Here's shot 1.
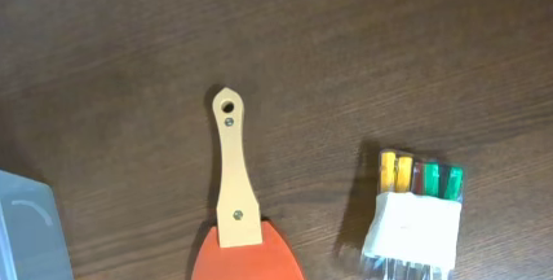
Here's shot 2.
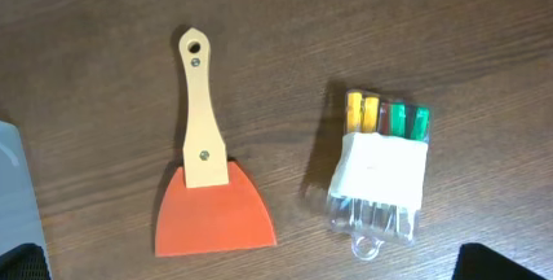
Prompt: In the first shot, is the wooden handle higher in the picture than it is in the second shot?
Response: no

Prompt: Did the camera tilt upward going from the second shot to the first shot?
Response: yes

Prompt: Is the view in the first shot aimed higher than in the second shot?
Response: yes

